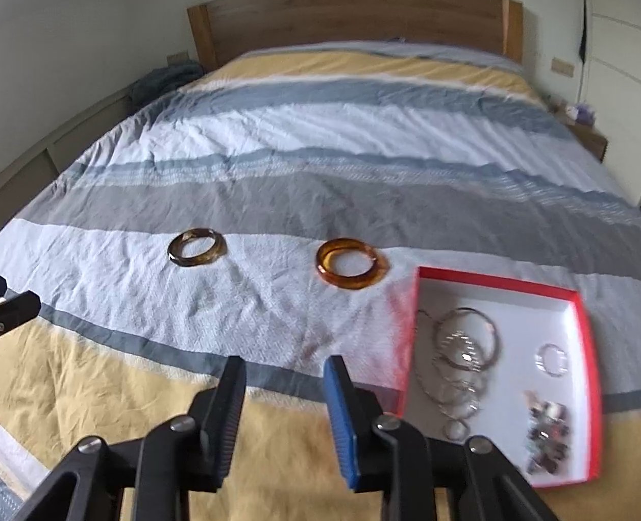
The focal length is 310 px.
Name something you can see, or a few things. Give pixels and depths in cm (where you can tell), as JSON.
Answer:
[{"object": "small ring", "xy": [553, 359]}, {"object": "bed", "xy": [340, 133], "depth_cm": 65.0}, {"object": "dark brown bangle", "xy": [197, 247]}, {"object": "red-rimmed white tray", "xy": [587, 346]}, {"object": "amber bangle", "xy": [352, 263]}, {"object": "nightstand", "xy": [587, 135]}]

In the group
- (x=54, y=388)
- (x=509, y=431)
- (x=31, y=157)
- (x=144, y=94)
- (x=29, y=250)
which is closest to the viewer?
(x=509, y=431)

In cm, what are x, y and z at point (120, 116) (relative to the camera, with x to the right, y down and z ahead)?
(-119.7, -92.8, 149.8)

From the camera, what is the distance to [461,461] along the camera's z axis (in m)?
0.063

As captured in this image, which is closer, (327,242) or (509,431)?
(509,431)

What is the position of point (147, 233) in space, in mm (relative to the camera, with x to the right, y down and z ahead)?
(-278, -47, 452)

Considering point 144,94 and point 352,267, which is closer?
point 352,267

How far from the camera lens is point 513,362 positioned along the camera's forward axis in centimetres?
26.2

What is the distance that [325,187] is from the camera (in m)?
0.484

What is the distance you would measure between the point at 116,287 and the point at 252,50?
5.525 feet

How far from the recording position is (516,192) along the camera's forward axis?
0.464 meters

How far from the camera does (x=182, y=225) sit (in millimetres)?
456

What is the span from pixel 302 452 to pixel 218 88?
1.351 meters

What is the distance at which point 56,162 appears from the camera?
1.127 metres

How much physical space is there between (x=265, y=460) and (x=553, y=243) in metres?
0.464

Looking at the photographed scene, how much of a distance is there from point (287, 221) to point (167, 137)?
619 millimetres

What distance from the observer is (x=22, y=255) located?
0.432m

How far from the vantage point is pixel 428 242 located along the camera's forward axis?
15.25 inches
